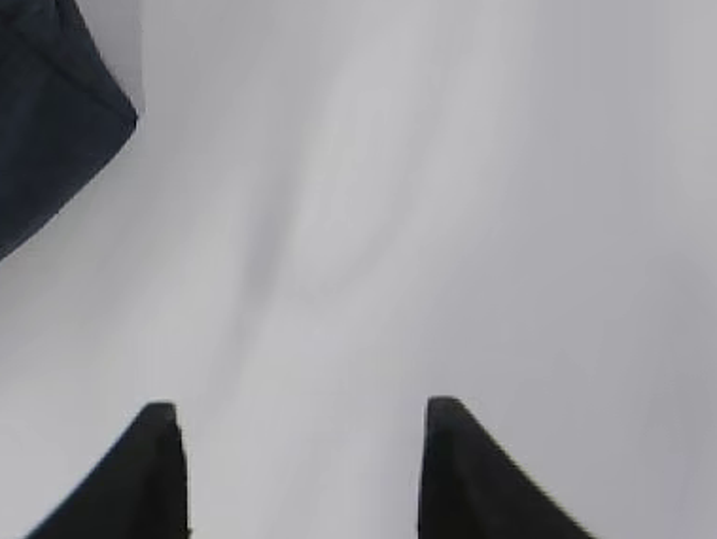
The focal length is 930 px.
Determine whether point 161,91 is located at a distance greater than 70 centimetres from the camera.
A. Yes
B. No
B

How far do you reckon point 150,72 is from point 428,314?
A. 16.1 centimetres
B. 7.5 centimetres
A

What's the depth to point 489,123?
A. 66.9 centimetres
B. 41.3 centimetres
B

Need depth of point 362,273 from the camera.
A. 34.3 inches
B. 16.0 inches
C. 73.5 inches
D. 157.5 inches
B

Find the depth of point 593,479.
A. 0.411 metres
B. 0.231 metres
A

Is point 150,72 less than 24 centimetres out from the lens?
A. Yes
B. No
B

